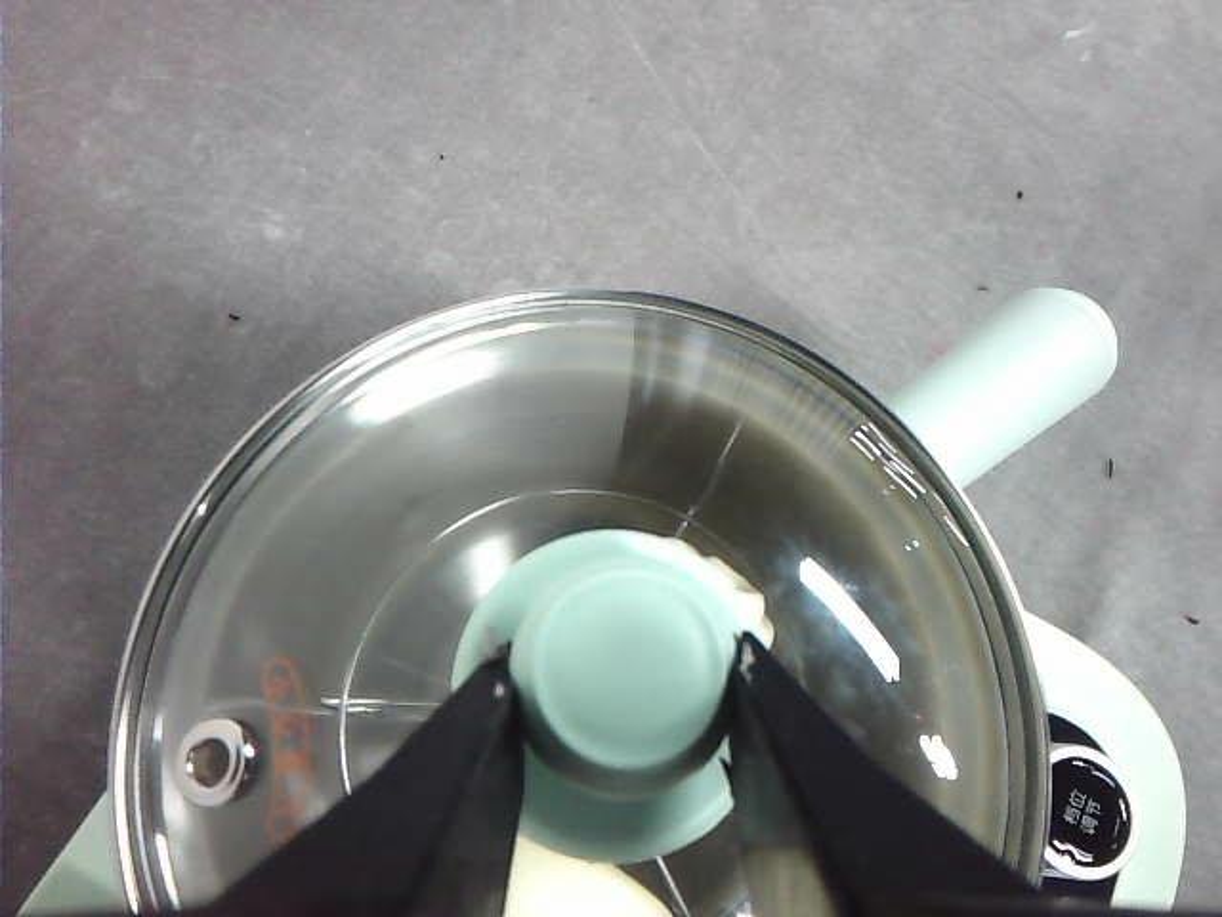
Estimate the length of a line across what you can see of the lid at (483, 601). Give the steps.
True span ≈ 15.1 cm
Edges: (146, 596), (1016, 609)
Span in pixels = sqrt((1016 - 146)^2 + (609 - 596)^2) = 870 px
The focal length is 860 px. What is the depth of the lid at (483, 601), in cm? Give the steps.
Distance from the camera = focal length * true span / span in pixels = 860 * 15.1 / 870 = 14.9 cm
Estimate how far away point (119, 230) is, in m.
0.327
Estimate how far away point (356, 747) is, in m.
0.153
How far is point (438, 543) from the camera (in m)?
0.167
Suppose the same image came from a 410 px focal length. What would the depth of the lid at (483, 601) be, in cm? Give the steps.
Distance from the camera = focal length * true span / span in pixels = 410 * 15.1 / 870 = 7.1 cm
